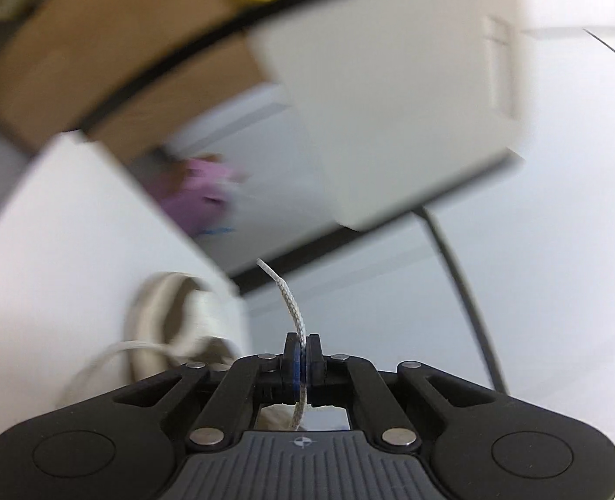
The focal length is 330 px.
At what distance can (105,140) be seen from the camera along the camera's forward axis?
0.566m

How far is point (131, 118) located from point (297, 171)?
1.564 ft

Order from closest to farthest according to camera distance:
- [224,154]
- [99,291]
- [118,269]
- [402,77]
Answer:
[99,291] → [118,269] → [402,77] → [224,154]

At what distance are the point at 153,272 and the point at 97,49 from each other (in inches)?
17.48

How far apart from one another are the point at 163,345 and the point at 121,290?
0.235 feet

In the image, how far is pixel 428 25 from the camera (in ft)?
0.884

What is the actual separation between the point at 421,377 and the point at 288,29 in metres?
0.293

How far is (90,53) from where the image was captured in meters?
0.405

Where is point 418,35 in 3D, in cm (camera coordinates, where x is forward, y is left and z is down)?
(27.7, -11.7, -22.7)

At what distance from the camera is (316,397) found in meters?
0.099

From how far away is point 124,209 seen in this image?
28.9 centimetres

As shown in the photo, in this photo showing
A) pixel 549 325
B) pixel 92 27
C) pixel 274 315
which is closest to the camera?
pixel 92 27

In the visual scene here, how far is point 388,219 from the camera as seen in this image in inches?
18.09

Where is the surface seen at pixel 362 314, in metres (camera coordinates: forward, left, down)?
(0.644, -0.111, 0.128)

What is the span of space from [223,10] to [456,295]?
2.216 ft

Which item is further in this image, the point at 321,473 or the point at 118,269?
the point at 118,269

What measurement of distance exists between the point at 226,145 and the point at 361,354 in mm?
831

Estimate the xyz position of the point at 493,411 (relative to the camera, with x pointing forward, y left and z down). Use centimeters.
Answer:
(6.1, -4.4, 3.7)

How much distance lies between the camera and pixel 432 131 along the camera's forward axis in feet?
1.221

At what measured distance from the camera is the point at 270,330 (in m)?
0.693

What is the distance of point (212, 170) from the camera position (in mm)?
861

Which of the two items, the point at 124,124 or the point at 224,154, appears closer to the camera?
the point at 124,124

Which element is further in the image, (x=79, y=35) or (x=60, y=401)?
(x=79, y=35)
